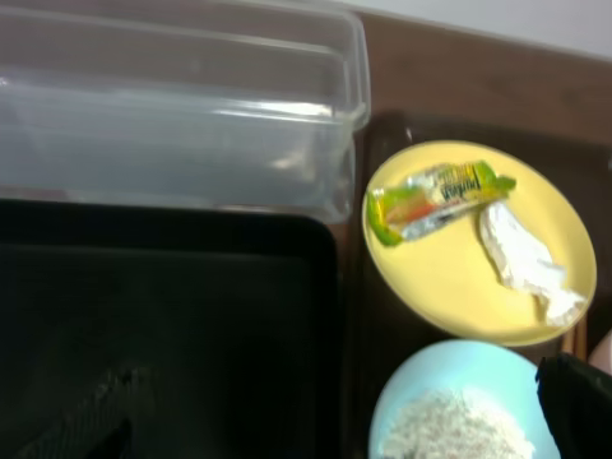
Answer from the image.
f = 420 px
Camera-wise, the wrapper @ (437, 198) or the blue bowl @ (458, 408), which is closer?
the blue bowl
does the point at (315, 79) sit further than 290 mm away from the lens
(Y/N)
Y
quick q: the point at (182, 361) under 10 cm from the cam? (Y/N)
N
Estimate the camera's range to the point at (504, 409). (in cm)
approx. 25.1 cm
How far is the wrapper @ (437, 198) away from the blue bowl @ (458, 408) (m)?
approx. 0.159 m
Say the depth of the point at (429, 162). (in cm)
approx. 34.8 cm
